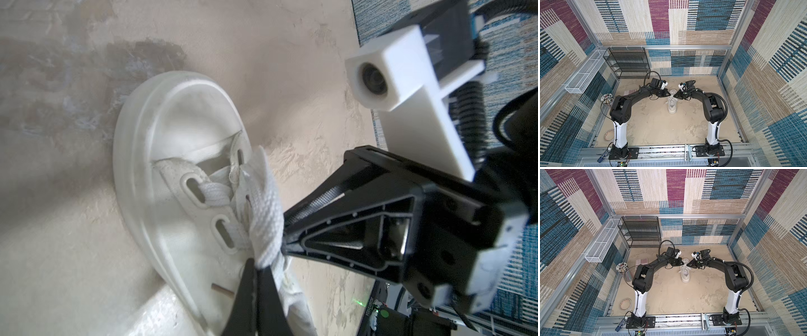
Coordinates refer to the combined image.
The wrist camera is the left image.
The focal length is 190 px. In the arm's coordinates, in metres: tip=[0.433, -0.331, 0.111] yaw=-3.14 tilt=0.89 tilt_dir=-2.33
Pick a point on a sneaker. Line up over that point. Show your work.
Sneaker: at (180, 116)
Spot straight below the gripper: (231, 258)
Error right in the image ≈ -0.029 m
Error up in the image ≈ 0.079 m
Image right, in the arm's axes = (cos(yaw), sin(yaw)) = (cos(-3.14), sin(-3.14)) = (-1.000, -0.002)
Image up, in the arm's axes = (-sin(yaw), cos(yaw)) = (0.002, -1.000)
Move = error right × image right + error up × image up = -0.029 × (-1.000, -0.002) + 0.079 × (0.002, -1.000) = (0.029, -0.079) m
New position = tip + move = (0.433, -0.331) + (0.029, -0.079) = (0.462, -0.410) m
Length of the move = √(0.029² + (-0.079)²) = 0.084 m
Already lined up (within 0.02 m)? 0.084 ≥ 0.02, so no
